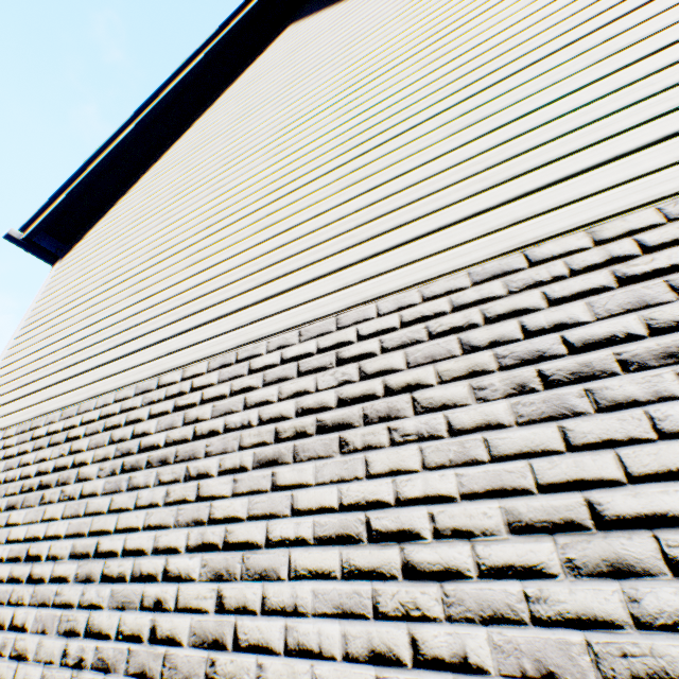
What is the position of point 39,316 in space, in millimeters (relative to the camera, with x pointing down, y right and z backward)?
(-320, -4200, -4758)

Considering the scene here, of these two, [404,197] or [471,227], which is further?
[404,197]

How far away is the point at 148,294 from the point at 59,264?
11.6 ft

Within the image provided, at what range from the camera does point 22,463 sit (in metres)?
2.97

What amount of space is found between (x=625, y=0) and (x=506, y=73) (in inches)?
29.1

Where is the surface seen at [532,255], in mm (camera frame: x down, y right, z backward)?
(-397, 907, -1600)

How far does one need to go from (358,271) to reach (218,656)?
1974mm

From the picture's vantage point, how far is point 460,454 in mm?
1331

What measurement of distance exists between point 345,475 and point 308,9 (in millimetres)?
7769

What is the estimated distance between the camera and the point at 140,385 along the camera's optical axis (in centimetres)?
267

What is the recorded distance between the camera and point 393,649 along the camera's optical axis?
1141 millimetres

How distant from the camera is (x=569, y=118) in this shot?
1896mm

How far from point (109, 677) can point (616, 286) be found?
2831mm

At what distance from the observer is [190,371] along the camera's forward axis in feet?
8.02

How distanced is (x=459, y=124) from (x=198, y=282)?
2398 mm

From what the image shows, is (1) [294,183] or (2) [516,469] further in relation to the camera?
(1) [294,183]

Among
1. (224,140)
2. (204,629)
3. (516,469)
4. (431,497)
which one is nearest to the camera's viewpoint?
(516,469)

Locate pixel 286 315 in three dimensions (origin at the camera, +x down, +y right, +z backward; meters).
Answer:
(-0.16, -0.35, -2.23)

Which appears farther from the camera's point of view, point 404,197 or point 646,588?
point 404,197

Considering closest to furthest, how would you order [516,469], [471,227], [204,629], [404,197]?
[516,469] → [204,629] → [471,227] → [404,197]

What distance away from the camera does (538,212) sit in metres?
1.70

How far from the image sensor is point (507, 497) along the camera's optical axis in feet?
3.92

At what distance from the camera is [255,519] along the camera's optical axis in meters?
1.62
